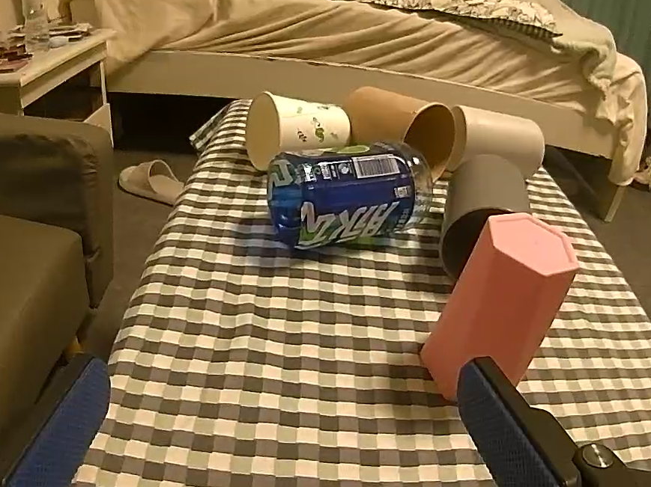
Does the blue bottle have a width above 120 millimeters? no
how far and which way, in camera directions (left/right, up/down, forward/back), is the white printed cup at (x=281, y=124) from the blue bottle at (x=351, y=191)? Measure in mm. 47 millimeters to the left, 64 millimeters up and 77 millimeters forward
